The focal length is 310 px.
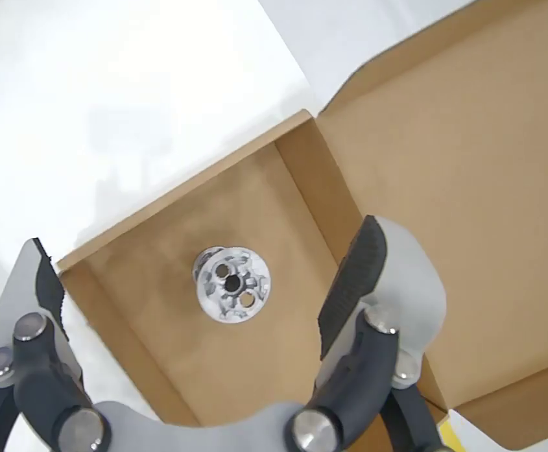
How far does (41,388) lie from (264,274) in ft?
0.59

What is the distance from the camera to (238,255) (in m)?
0.23

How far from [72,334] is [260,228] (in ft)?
0.61

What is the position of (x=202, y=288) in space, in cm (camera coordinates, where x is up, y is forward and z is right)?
(-4.8, 22.1, -5.2)

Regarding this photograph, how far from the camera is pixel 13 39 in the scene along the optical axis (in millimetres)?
196

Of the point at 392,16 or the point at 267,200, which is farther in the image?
the point at 392,16

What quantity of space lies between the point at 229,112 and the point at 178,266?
146 mm

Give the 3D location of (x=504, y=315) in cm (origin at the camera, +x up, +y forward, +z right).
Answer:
(-7.7, 29.5, 19.3)

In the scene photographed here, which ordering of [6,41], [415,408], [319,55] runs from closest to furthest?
[415,408]
[6,41]
[319,55]

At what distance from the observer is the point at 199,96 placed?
0.859ft

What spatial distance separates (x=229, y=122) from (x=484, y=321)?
278mm

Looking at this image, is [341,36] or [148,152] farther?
[341,36]

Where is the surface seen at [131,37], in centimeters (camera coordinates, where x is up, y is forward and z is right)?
(15.7, 23.2, -11.8)

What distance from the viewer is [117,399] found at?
25.9cm

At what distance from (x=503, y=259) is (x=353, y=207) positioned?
0.422 feet

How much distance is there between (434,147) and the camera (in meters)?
0.24

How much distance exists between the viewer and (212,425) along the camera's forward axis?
294 millimetres

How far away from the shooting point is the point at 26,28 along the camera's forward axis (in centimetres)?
19.9

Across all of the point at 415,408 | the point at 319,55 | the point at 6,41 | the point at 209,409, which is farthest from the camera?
the point at 319,55

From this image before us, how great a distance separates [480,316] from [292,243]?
168 millimetres

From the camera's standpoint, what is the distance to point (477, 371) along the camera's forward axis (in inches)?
12.35

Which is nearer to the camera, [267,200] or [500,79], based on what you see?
[500,79]

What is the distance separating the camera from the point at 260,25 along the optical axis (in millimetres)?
275
